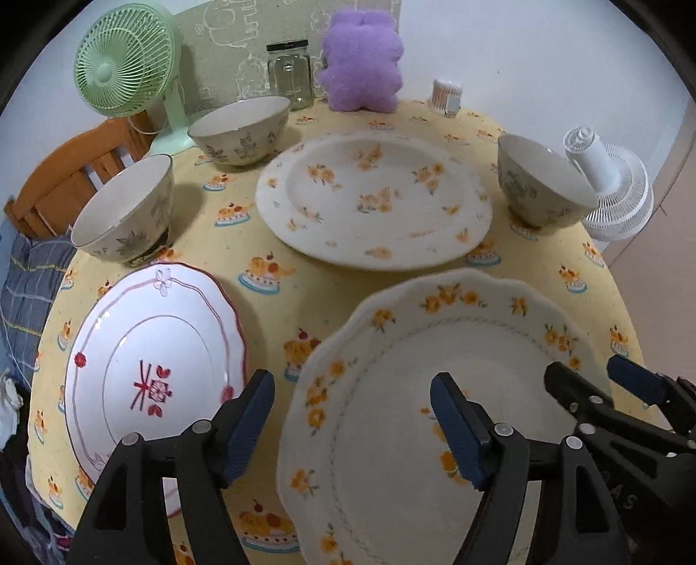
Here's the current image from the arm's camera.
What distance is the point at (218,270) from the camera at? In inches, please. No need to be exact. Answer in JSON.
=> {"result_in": 8}
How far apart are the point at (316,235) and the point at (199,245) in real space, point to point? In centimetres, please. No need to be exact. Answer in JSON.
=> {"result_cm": 12}
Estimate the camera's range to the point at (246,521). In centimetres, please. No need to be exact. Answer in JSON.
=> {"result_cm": 11}
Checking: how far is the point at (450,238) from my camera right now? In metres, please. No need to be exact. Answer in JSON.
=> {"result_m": 0.17}
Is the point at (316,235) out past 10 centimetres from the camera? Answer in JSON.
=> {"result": true}
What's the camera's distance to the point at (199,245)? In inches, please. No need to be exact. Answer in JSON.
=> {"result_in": 8}
